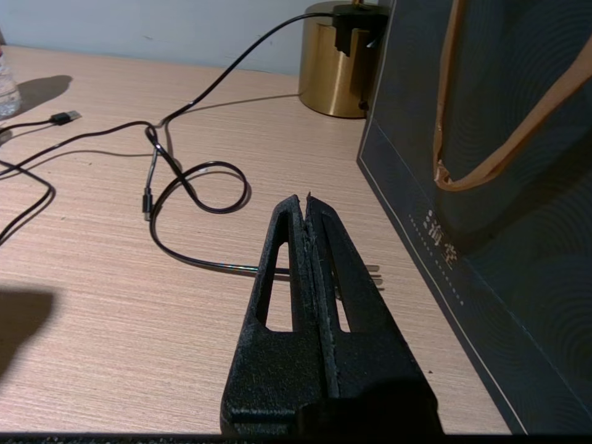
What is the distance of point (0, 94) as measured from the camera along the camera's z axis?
1.372 feet

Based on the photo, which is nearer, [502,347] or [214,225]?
[502,347]

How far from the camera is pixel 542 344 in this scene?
0.21 meters

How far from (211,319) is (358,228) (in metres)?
0.15

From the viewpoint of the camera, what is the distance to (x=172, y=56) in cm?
61.8

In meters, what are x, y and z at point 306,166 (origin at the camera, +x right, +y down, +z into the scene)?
(0.010, -0.056, 0.407)

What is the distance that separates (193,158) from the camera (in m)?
0.40

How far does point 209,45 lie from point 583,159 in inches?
21.62

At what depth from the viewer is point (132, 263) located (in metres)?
0.30

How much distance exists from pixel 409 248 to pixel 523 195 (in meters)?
0.12

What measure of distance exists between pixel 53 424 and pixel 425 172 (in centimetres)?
28.2

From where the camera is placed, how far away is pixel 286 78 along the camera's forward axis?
0.56m

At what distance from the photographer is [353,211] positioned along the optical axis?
364 mm

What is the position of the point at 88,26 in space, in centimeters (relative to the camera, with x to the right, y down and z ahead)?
(-32.4, -30.6, 59.8)

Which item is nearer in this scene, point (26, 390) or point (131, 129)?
point (26, 390)

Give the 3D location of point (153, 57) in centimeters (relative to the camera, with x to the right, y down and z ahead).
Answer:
(-22.8, -26.3, 62.1)

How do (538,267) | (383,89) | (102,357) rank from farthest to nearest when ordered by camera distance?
(383,89)
(102,357)
(538,267)

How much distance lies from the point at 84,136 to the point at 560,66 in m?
0.42

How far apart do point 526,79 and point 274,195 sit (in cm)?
22.2

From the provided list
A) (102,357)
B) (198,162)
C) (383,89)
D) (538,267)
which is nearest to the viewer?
(538,267)

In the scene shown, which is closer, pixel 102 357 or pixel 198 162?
pixel 102 357

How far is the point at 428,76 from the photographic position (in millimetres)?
272

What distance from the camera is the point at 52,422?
212 mm
